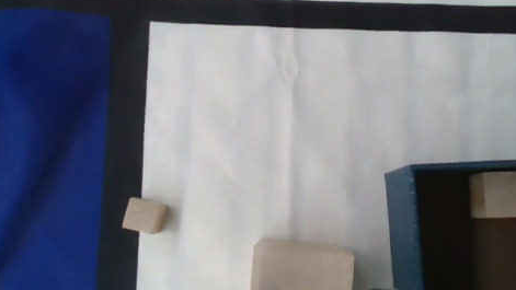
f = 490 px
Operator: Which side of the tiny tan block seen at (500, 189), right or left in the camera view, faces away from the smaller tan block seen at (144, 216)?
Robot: right
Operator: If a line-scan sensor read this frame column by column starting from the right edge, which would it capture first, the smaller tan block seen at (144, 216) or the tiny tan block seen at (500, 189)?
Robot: the tiny tan block
